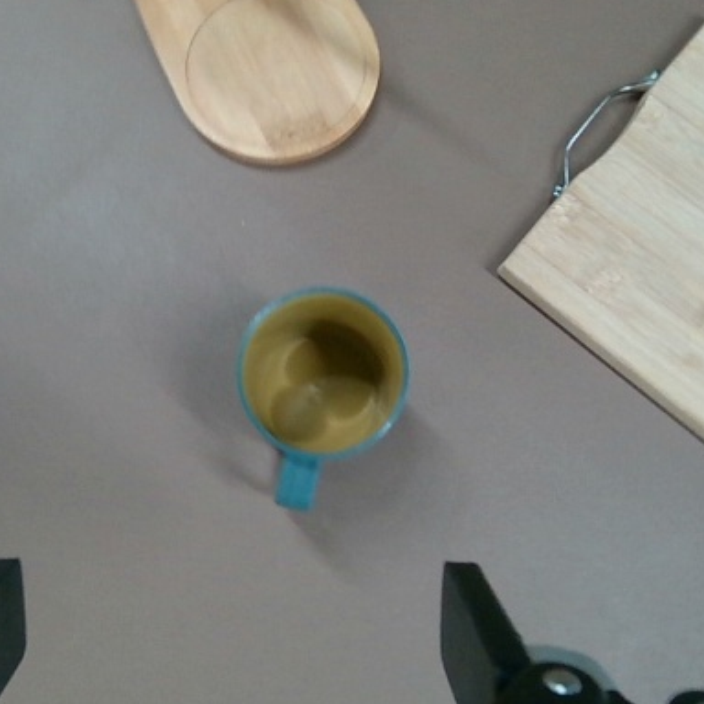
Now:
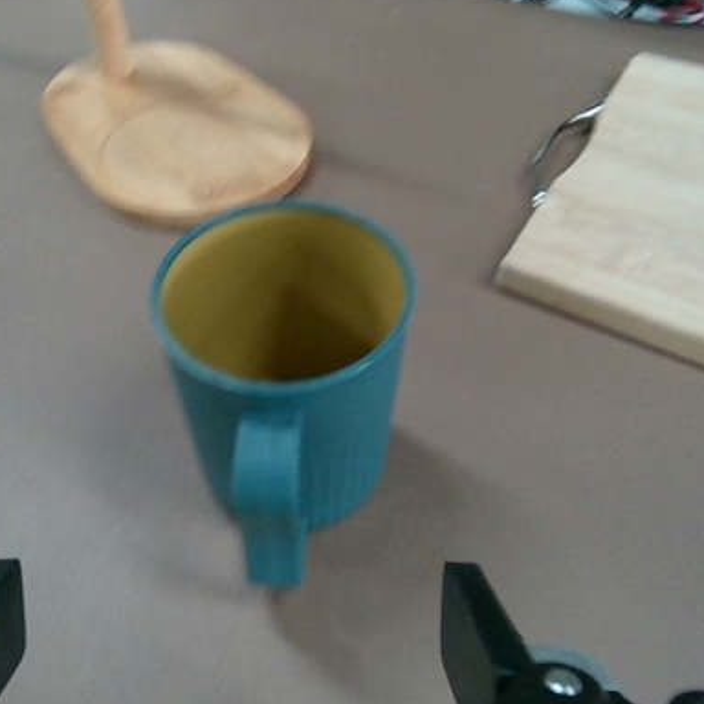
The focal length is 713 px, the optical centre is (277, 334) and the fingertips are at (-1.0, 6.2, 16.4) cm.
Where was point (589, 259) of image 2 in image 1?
[571, 273]
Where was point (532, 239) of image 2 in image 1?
[534, 244]
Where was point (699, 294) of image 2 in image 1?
[640, 323]
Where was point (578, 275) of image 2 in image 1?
[557, 288]
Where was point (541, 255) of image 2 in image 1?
[536, 262]
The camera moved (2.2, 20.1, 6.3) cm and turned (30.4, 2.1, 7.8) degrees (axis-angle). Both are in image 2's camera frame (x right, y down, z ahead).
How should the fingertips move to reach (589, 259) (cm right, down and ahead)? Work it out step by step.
Same point in image 1: (571, 273)
Lens distortion: small
Corrected for the turn = (571, 273) rotated by (-30.4, -2.1, -7.8) degrees = (580, 627)
Parallax in y = 627 − 259 = 368 px
Pixels from centre = 627 − 334 = 293 px
Depth = (focal length × move down − pixels from centre × move ahead) ÷ parallax = (713 × 20.1 − 293 × 6.3) ÷ 368 = (14331.3 − 1845.9) ÷ 368 = 12485.4 ÷ 368 = 33.9 cm
Right of the camera ≈ 15.0 cm
Down from the camera ≈ -3.6 cm
Offset = (right, down, depth) − fingertips = (15.0, -3.6, 33.9) − (-1.0, 6.2, 16.4) = (16.0, -9.8, 17.5) cm
Between the fingers? no
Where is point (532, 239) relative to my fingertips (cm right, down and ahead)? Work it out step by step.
Same point in image 1: (534, 244)
Lens distortion: small
Corrected for the turn = (534, 244) rotated by (-30.4, -2.1, -7.8) degrees = (532, 601)
Parallax in y = 601 − 239 = 362 px
Pixels from centre = 601 − 334 = 267 px
Depth = (focal length × move down − pixels from centre × move ahead) ÷ parallax = (713 × 20.1 − 267 × 6.3) ÷ 362 = (14331.3 − 1682.1) ÷ 362 = 12649.2 ÷ 362 = 34.9 cm
Right of the camera = (x − centre x) × depth ÷ focal length = (532 − 277) × 34.9 ÷ 713 = 12.5 cm
Down from the camera = (y − centre y) × depth ÷ focal length = (239 − 334) × 34.9 ÷ 713 = -4.7 cm
Offset = (right, down, depth) − fingertips = (12.5, -4.7, 34.9) − (-1.0, 6.2, 16.4) = (13.5, -10.9, 18.5) cm
Between the fingers? no
